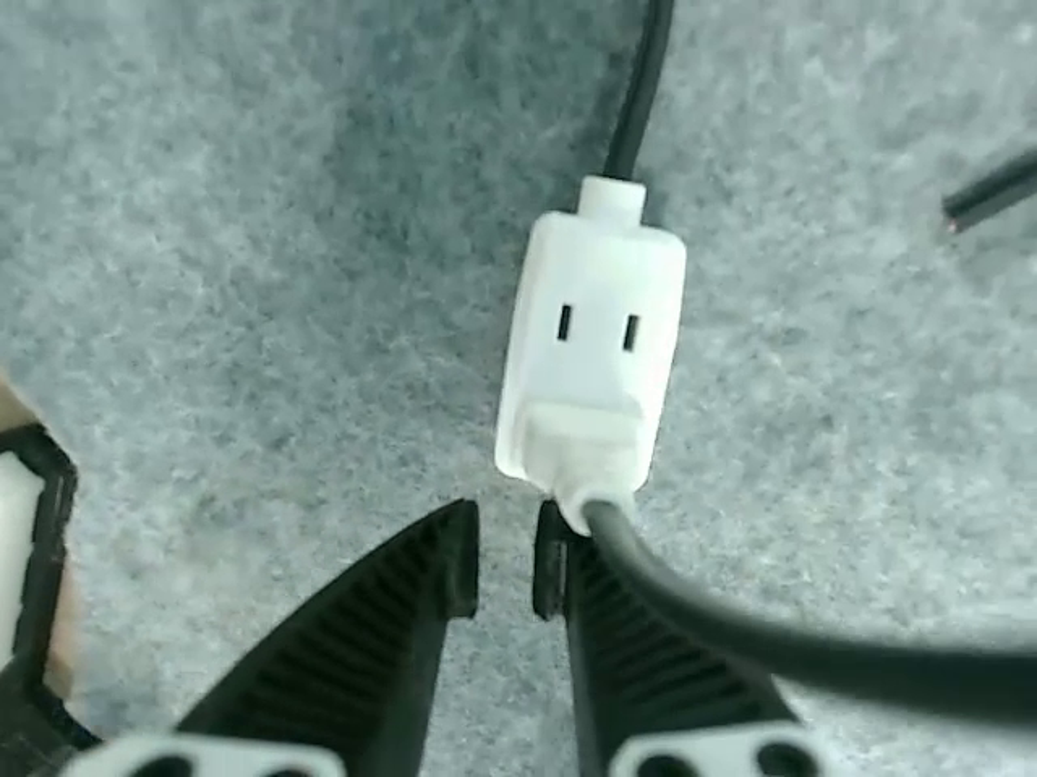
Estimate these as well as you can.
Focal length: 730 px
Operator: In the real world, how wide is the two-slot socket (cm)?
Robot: 2.9 centimeters
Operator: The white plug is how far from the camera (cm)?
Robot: 11.5 centimeters
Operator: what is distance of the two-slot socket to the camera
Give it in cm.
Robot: 12.8 centimeters
